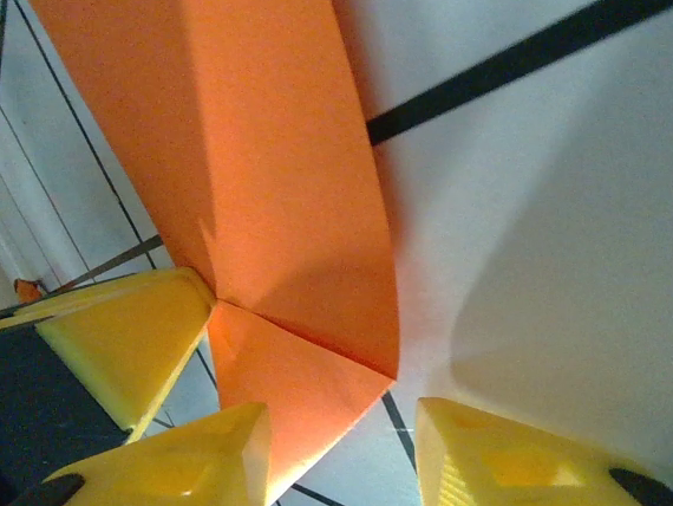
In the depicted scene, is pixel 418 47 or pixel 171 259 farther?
pixel 171 259

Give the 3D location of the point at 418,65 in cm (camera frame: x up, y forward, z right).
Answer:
(2.6, 6.4, 1.1)

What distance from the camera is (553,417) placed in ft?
0.244

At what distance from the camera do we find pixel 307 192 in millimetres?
89

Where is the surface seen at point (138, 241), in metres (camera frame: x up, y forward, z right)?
(0.004, 0.173, -0.074)

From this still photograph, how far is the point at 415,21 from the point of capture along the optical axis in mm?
62

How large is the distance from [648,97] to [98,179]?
177 millimetres

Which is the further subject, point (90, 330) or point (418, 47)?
point (90, 330)

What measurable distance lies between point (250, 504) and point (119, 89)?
10.6cm

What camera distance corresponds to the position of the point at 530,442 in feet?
0.231

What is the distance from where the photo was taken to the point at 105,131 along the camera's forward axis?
0.471 feet

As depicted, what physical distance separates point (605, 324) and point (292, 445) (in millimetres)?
99

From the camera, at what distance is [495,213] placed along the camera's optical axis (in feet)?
0.216

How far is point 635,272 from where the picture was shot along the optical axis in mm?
56

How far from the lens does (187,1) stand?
8.7 cm

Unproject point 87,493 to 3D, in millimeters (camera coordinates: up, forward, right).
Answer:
(-31, 60, -33)

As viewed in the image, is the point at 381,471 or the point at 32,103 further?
the point at 32,103

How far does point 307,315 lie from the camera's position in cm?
10.7

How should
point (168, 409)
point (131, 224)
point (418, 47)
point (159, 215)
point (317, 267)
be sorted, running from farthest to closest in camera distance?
point (168, 409)
point (131, 224)
point (159, 215)
point (317, 267)
point (418, 47)

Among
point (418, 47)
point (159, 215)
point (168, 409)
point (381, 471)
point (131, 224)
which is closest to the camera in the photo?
point (418, 47)

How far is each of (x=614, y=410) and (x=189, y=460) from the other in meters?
0.063

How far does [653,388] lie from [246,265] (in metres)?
0.087

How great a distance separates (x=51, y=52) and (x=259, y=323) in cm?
11.8
